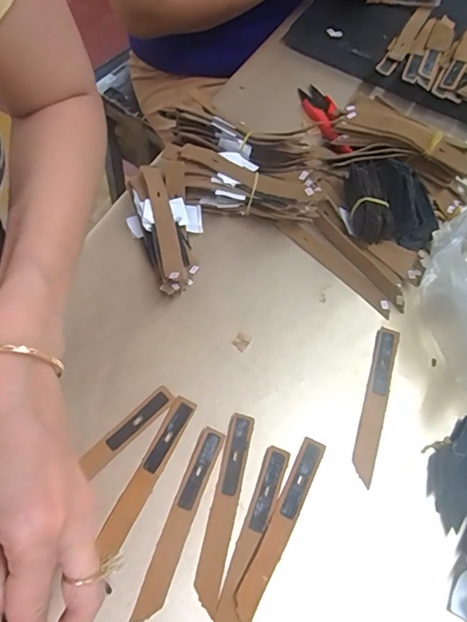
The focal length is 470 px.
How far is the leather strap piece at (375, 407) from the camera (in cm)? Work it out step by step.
Edge pixels: (390, 328), (360, 479)
Actual size ≈ 11.8 cm
Size in the image = √((390 − 360)² + (479 − 328)²) = 154 px
Depth = focal length × actual size / size in the image = 470 × 11.8 / 154 = 36.0 cm
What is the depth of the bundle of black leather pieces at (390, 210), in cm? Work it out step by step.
Edge pixels: (344, 207), (433, 207)
Actual size ≈ 8.2 cm
Size in the image = 433 − 344 = 89 px
Depth = focal length × actual size / size in the image = 470 × 8.2 / 89 = 43.3 cm
